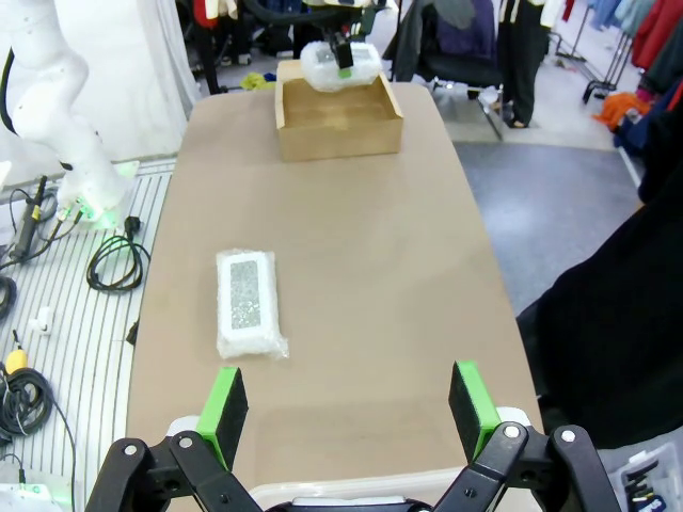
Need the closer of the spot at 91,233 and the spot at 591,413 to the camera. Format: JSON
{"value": "spot at 591,413"}
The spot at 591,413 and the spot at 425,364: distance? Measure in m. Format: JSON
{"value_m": 0.342}
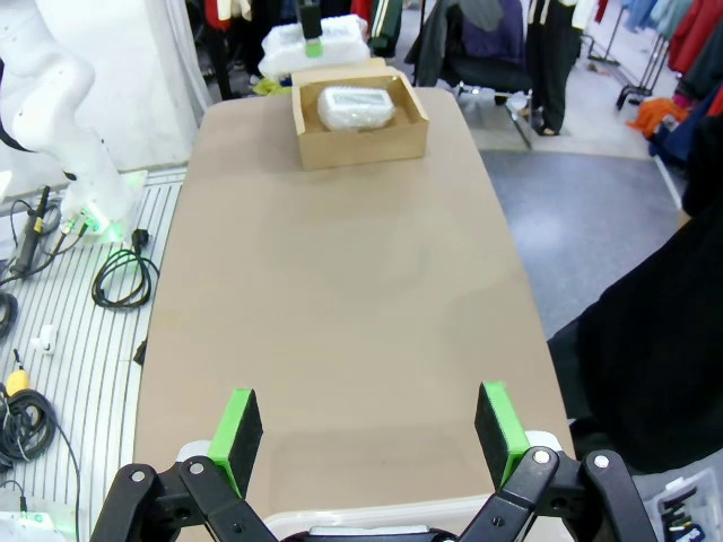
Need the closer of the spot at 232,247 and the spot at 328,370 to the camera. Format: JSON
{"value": "spot at 328,370"}
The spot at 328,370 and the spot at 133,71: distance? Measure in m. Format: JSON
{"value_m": 1.761}
